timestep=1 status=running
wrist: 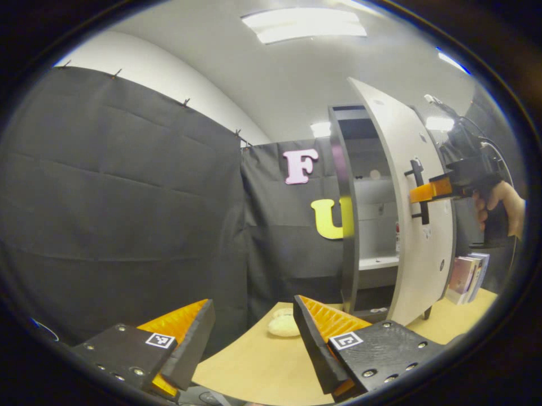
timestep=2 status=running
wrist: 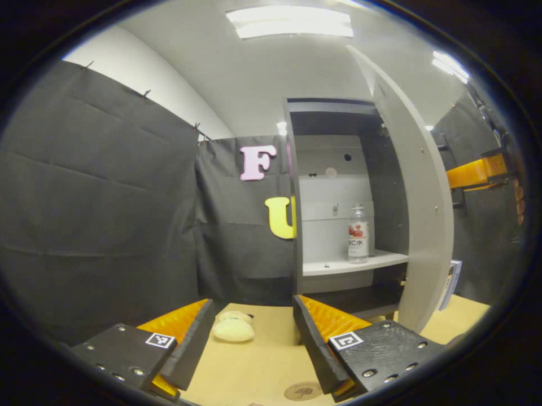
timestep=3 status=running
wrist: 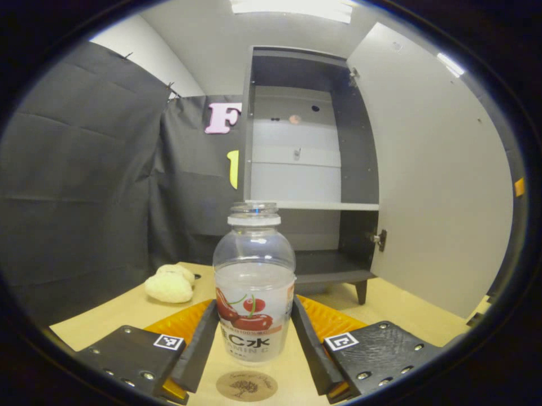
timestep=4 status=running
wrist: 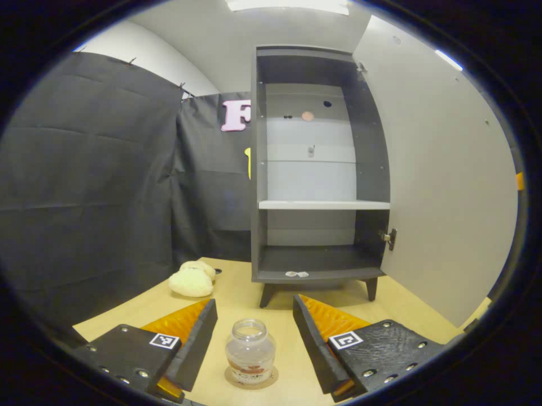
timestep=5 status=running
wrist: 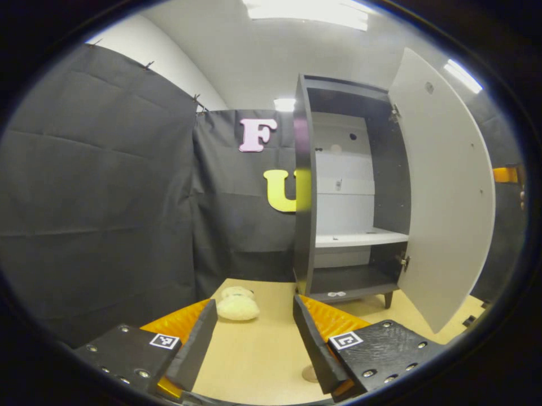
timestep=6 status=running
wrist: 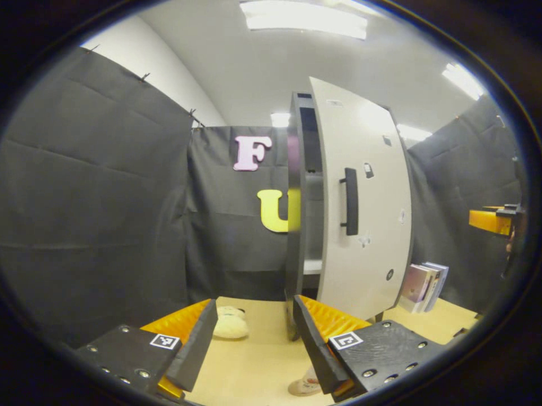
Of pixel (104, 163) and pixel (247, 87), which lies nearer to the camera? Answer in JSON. {"answer": "pixel (104, 163)"}
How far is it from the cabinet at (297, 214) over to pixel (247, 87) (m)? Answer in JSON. {"answer_m": 3.0}
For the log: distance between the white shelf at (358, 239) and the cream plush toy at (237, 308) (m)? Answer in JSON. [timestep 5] {"answer_m": 0.5}
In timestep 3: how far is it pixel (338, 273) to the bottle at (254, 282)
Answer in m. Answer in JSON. {"answer_m": 0.4}
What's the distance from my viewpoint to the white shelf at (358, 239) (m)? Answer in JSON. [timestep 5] {"answer_m": 0.5}
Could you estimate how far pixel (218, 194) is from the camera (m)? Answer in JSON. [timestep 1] {"answer_m": 1.2}
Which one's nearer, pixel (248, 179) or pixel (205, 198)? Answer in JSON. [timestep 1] {"answer": "pixel (205, 198)"}
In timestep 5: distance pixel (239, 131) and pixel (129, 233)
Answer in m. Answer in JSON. {"answer_m": 1.1}
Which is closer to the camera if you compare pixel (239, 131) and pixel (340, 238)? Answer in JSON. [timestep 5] {"answer": "pixel (340, 238)"}
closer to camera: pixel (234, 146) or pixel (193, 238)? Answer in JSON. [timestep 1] {"answer": "pixel (193, 238)"}
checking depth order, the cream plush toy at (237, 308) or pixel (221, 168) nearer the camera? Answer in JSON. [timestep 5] {"answer": "cream plush toy at (237, 308)"}
